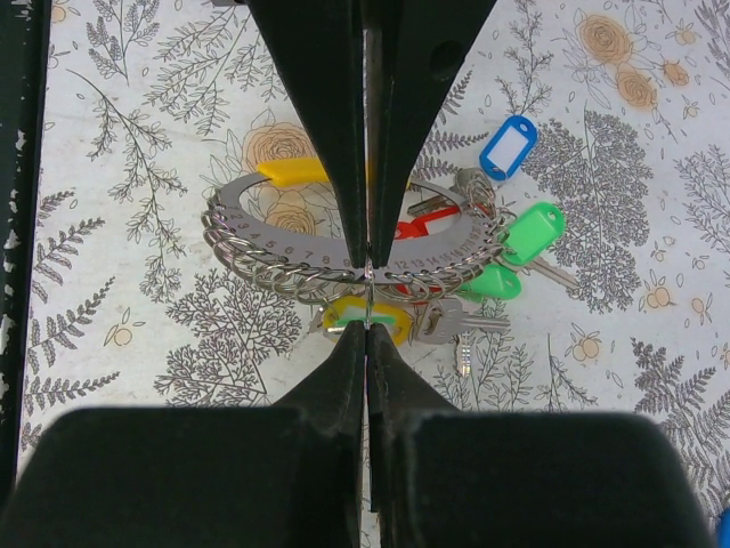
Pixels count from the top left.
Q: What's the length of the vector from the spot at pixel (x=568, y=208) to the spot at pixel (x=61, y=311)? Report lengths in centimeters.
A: About 27 centimeters, straight-line.
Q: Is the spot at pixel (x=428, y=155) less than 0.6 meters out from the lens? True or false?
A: true
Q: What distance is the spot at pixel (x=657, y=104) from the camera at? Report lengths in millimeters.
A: 294 millimeters.
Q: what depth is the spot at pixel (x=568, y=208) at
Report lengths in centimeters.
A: Somewhere near 26 centimeters.
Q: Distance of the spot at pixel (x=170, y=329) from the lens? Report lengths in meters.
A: It's about 0.20 meters away.
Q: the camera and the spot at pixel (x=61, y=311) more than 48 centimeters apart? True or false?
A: false
